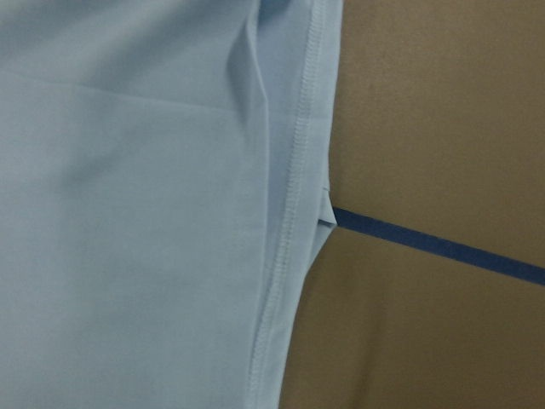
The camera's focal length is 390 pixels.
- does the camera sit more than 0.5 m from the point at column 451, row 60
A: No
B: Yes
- A
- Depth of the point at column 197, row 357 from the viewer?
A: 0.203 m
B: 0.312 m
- A
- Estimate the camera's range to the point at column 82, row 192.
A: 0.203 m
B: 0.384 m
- A
